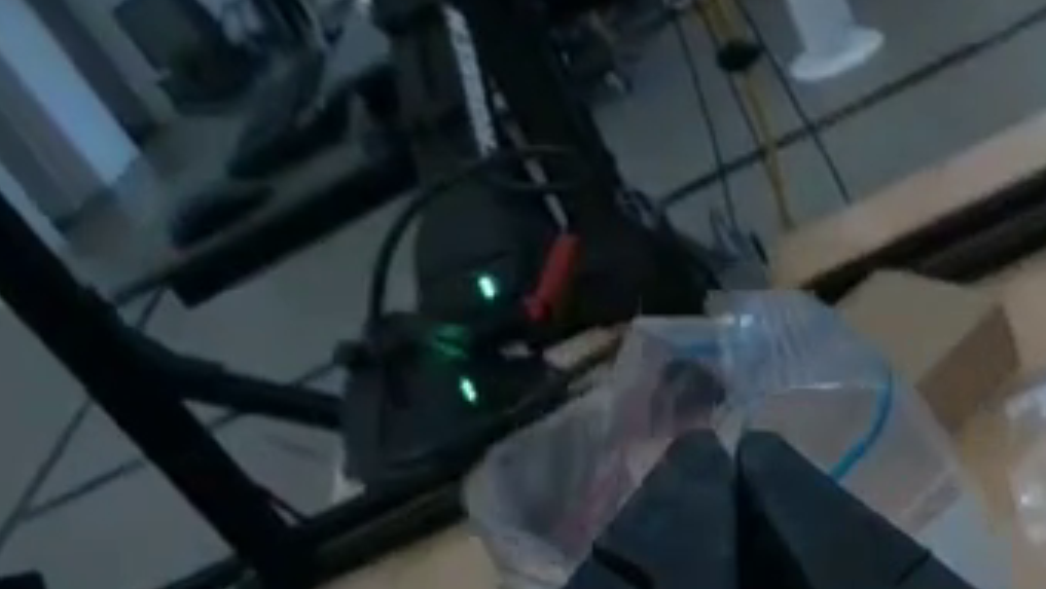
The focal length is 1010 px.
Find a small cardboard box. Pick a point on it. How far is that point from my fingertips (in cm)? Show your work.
Where the fingertips would meet: at (723, 477), depth ≈ 10.9 cm
Small cardboard box: at (936, 328), depth ≈ 62.9 cm
Forward = object depth - fingertip depth = 62.9 - 10.9 = 52.0 cm
Right of the fingertips ≈ 18.4 cm
Down from the fingertips ≈ -0.5 cm
Straight-line distance = √(forward² + right² + down²) = √(52.0² + 18.4² + (-0.5)²) = 55.2 cm
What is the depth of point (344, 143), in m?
1.101
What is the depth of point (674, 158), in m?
3.111
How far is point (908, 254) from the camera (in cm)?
78.2
